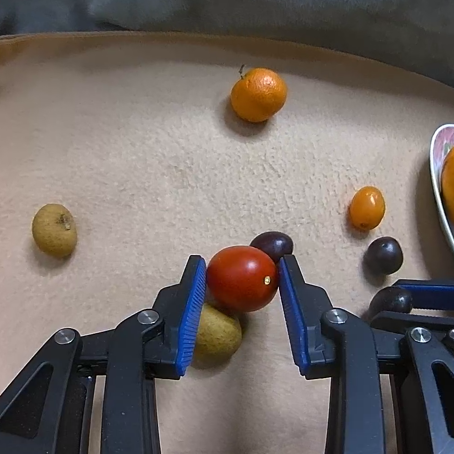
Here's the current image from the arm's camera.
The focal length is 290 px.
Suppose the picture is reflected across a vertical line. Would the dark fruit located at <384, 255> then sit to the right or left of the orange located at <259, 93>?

Left

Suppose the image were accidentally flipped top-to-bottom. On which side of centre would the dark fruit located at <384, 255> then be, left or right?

Right

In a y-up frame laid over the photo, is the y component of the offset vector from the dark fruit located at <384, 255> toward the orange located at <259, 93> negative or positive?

Positive

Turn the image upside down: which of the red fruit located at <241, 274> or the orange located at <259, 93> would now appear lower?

The orange

